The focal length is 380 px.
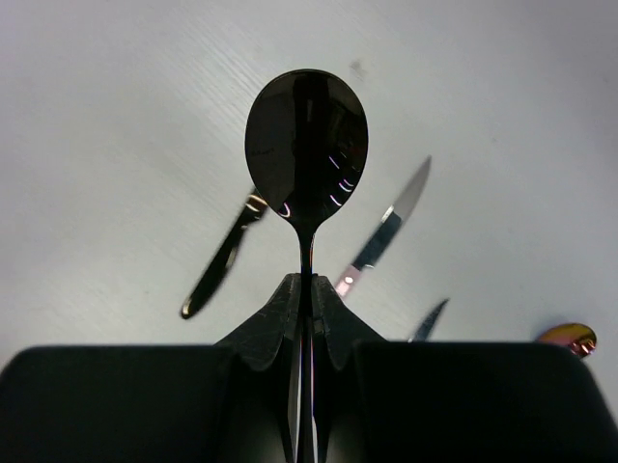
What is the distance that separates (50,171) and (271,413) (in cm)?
31.9

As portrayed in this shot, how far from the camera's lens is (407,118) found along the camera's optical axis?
0.339m

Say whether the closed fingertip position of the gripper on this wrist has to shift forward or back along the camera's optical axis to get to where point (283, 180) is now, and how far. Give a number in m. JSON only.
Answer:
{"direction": "back", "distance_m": 0.026}

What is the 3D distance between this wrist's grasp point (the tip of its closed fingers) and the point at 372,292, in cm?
19.4

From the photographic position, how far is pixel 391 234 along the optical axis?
1.091 ft

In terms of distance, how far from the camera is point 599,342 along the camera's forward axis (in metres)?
0.350

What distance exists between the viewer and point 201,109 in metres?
0.321

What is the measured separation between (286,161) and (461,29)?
31.6cm

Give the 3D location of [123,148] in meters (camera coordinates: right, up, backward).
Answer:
(-0.152, 0.068, -0.314)

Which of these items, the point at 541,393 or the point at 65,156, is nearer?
the point at 541,393

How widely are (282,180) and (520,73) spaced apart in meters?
0.334

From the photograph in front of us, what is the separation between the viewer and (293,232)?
0.326 meters

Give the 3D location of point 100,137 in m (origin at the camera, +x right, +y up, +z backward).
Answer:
(-0.170, 0.077, -0.313)

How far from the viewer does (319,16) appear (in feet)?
1.095

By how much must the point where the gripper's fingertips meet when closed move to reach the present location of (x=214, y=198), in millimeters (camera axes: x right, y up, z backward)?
(-76, 48, -171)

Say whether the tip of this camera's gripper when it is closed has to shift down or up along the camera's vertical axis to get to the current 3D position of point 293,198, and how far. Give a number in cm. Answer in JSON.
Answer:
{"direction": "up", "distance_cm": 3.1}

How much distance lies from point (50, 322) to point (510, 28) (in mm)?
479

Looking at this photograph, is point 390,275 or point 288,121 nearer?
point 288,121

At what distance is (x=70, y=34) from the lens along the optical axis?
313mm

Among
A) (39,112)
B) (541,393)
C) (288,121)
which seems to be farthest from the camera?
(39,112)

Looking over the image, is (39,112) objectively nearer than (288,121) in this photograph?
No

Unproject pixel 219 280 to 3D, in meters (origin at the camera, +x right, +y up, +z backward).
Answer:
(-0.072, -0.042, -0.318)

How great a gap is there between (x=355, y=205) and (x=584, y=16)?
0.288 metres

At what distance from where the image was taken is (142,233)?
1.030 ft

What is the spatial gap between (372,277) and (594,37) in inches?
12.36

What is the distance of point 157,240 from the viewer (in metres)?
0.315

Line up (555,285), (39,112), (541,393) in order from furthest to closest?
(555,285), (39,112), (541,393)
